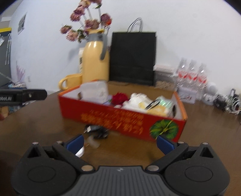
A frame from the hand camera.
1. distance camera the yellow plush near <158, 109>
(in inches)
10.3 inches, roughly.
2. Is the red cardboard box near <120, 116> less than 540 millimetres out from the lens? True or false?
True.
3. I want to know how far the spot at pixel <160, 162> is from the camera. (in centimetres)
Estimated at 6.1 centimetres.
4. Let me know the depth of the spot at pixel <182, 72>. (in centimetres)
53.2 centimetres or so.
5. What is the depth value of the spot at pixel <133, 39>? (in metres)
Approximately 0.514 metres.
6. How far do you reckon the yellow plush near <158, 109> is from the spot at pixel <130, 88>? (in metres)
Approximately 0.203 metres.
